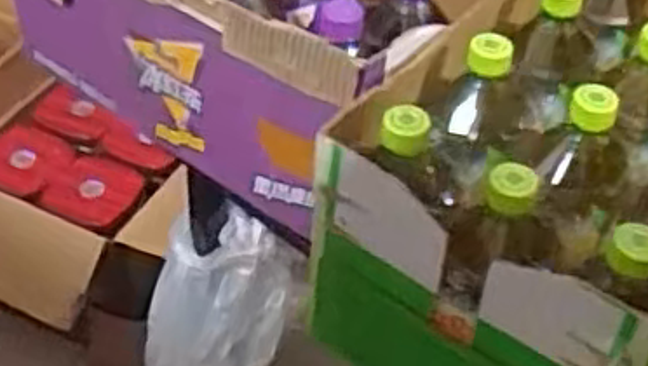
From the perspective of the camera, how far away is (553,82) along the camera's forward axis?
0.78 meters

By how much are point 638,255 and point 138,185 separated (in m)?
1.02

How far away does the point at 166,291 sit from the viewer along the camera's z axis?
1212 mm

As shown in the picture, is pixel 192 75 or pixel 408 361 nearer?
pixel 408 361

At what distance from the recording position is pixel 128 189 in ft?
4.90

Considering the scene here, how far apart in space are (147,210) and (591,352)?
3.219ft

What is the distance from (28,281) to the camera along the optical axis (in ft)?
4.97

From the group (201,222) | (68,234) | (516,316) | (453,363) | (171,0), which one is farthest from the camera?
(68,234)

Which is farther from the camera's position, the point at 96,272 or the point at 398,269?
the point at 96,272

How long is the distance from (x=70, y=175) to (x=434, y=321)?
93.0 cm

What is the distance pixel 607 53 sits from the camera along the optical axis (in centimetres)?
83.0

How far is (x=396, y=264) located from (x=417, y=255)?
0.02 m

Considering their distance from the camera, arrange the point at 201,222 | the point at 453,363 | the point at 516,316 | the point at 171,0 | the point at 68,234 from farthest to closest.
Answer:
the point at 68,234 → the point at 201,222 → the point at 171,0 → the point at 453,363 → the point at 516,316

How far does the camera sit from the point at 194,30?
78.4 cm

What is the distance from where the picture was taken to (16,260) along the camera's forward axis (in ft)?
4.92

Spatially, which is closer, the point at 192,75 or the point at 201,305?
the point at 192,75

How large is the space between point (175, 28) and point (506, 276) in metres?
0.35

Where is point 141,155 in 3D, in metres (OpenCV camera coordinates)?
(-0.263, -0.039, 1.498)

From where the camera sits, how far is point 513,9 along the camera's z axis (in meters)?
0.81

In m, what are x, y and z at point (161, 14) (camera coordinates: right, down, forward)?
(-0.124, -0.129, 0.795)

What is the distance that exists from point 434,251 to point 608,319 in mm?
127

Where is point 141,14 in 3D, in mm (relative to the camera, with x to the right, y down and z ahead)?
(-143, -132, 816)

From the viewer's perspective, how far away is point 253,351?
1237 millimetres
